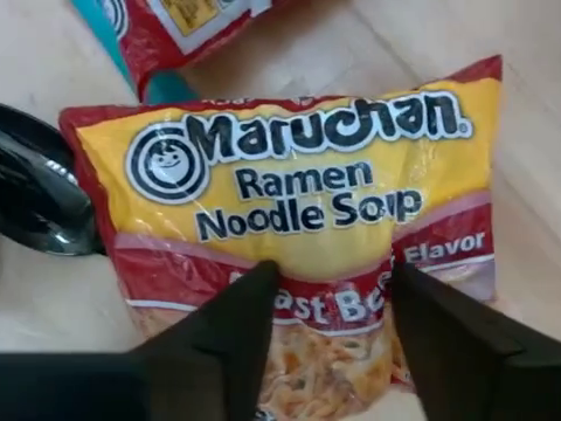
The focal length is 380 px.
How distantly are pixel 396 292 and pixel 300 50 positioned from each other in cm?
9.0

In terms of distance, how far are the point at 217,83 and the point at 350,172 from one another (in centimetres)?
7.0

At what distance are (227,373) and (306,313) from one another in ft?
0.119

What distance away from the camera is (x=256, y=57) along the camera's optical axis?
0.441ft

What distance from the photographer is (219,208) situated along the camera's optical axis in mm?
93

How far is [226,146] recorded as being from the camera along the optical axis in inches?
3.59

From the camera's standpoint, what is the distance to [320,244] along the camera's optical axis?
90 mm

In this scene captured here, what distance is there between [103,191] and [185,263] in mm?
26

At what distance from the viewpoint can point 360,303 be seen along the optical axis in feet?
0.301

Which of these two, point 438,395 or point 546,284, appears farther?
point 546,284

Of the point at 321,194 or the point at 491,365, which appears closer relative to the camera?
the point at 491,365

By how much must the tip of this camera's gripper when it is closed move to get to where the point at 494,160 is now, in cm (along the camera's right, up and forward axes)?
(6.6, 3.8, 3.1)

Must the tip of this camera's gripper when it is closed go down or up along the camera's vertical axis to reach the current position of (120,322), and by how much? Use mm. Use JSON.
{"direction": "down", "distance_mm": 22}

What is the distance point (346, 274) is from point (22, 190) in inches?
3.94

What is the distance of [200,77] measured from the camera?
134mm

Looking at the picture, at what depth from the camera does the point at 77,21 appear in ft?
0.431

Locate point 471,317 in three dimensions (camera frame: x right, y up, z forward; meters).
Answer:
(0.036, -0.020, 0.070)

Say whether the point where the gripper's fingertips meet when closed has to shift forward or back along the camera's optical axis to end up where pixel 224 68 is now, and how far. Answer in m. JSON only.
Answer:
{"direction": "forward", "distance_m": 0.026}

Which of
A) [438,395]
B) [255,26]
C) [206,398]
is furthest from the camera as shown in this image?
[255,26]

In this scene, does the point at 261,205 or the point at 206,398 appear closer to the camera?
the point at 206,398

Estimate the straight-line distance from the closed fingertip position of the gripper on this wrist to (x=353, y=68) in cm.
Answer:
7.6

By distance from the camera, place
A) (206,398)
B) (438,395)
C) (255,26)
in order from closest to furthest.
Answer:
(206,398)
(438,395)
(255,26)

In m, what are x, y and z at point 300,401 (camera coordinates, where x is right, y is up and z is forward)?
(0.005, -0.051, 0.100)

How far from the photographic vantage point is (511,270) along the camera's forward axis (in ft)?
0.472

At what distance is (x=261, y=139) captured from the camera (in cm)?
9.0

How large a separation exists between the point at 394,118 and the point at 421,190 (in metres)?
0.018

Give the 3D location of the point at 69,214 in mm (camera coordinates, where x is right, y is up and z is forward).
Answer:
(-67, -1, 124)
